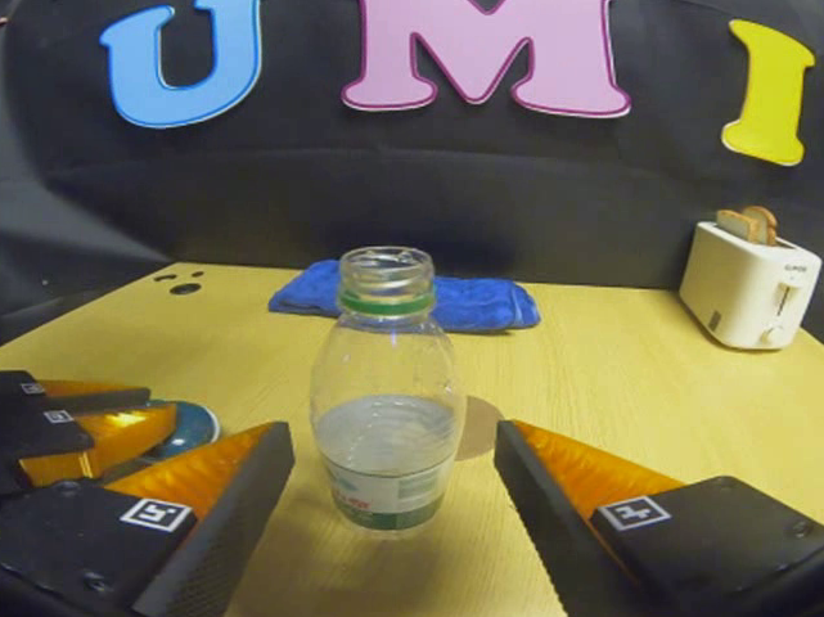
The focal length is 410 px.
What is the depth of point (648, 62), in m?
0.427
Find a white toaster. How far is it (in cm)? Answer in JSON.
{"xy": [744, 296], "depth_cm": 38.8}
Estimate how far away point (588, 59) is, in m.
0.449
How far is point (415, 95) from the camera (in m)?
0.522
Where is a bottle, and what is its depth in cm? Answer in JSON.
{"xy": [390, 409], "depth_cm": 15.3}
